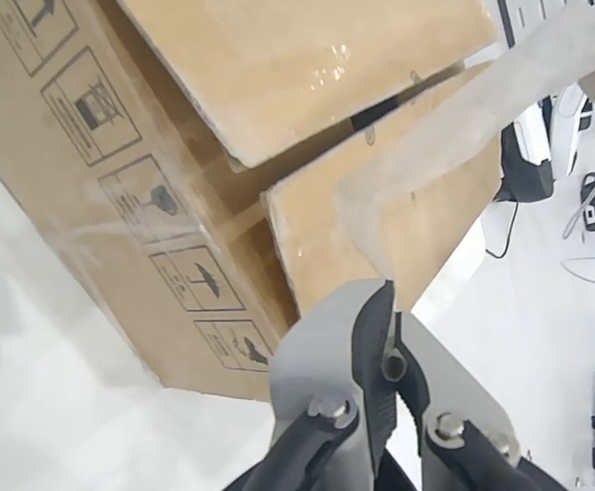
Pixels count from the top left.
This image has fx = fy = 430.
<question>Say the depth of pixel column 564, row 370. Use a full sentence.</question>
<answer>As far as I can tell, pixel column 564, row 370 is 316.5 centimeters from the camera.</answer>
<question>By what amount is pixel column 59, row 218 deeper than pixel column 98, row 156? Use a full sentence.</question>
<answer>The extra depth of pixel column 59, row 218 over pixel column 98, row 156 is 5.8 centimeters.</answer>
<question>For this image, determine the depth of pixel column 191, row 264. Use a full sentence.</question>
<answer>Pixel column 191, row 264 is at a depth of 20.1 centimeters.</answer>
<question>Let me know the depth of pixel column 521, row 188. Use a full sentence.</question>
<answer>Relative to the camera, pixel column 521, row 188 sits at a depth of 211.0 centimeters.</answer>
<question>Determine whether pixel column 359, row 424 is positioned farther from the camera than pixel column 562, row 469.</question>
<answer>no</answer>
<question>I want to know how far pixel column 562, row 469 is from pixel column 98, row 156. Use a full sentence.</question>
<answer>The segment joining pixel column 562, row 469 and pixel column 98, row 156 has a length of 393.3 centimeters.</answer>
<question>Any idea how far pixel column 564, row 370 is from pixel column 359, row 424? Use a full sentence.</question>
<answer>The straight-line distance between pixel column 564, row 370 and pixel column 359, row 424 is 394.9 centimeters.</answer>
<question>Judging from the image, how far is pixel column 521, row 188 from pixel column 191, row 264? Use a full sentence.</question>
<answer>The straight-line distance between pixel column 521, row 188 and pixel column 191, row 264 is 228.3 centimeters.</answer>
